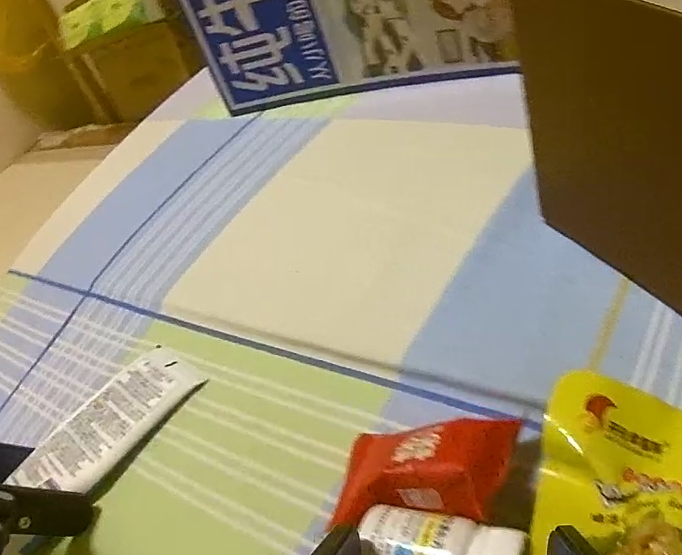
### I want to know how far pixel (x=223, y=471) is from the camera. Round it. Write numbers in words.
Twenty-three centimetres.

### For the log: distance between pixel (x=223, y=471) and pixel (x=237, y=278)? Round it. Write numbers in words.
Eleven centimetres.

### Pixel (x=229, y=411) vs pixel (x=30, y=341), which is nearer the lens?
Pixel (x=229, y=411).

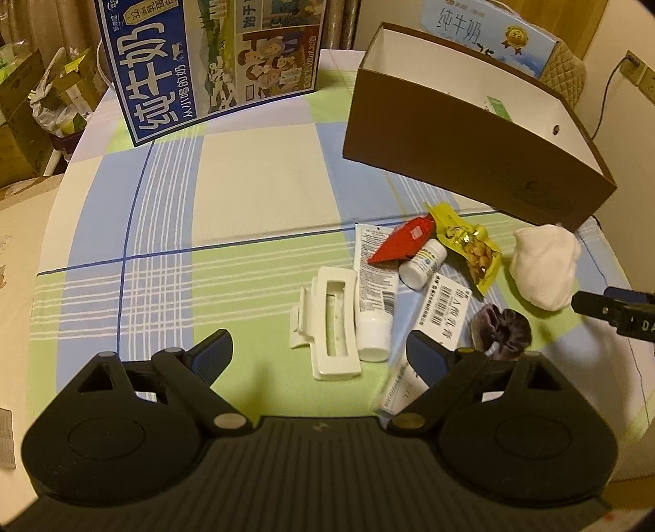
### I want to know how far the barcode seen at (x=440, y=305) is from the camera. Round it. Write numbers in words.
Twenty-three centimetres.

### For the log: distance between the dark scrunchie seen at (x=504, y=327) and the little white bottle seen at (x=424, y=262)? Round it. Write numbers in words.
Nine centimetres.

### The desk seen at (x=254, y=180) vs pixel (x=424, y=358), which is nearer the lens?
Pixel (x=424, y=358).

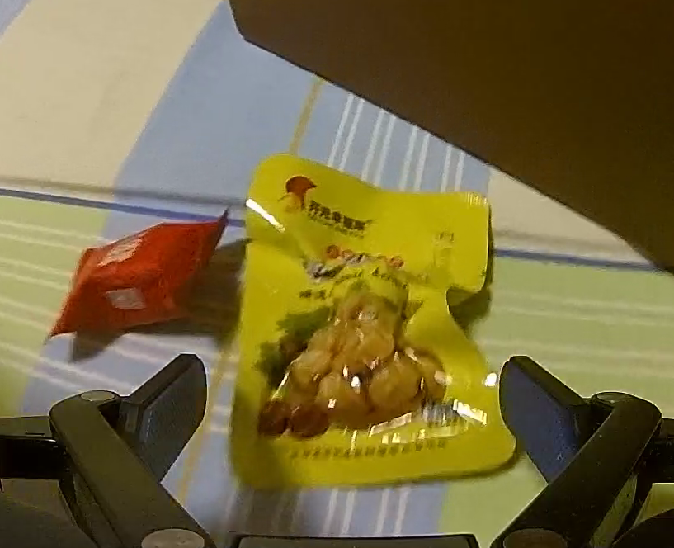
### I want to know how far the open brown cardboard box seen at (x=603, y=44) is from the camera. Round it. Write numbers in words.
Fourteen centimetres.

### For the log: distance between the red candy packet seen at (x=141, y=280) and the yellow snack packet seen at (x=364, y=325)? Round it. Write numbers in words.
Seven centimetres.

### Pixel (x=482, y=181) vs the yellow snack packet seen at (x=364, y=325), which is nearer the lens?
The yellow snack packet seen at (x=364, y=325).

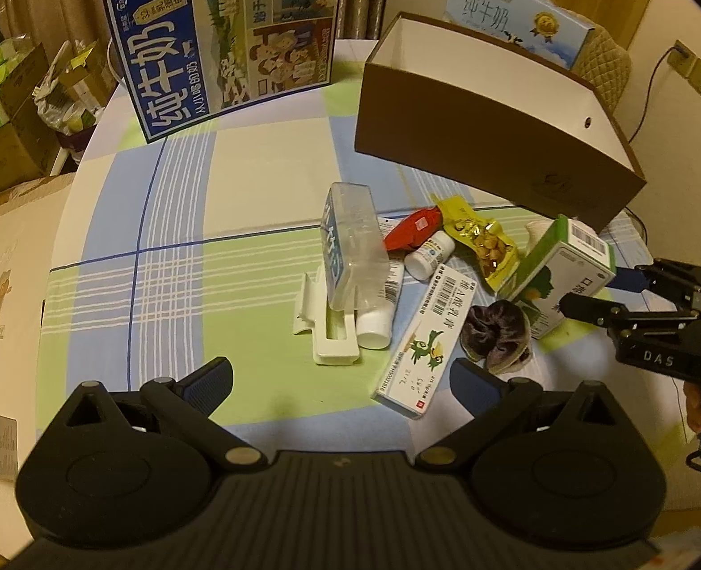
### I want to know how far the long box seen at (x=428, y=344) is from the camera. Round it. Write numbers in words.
Twenty-four centimetres.

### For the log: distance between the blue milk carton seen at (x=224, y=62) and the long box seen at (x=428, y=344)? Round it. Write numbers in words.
Thirty-nine centimetres.

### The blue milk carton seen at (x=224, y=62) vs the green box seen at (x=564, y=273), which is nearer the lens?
The green box.

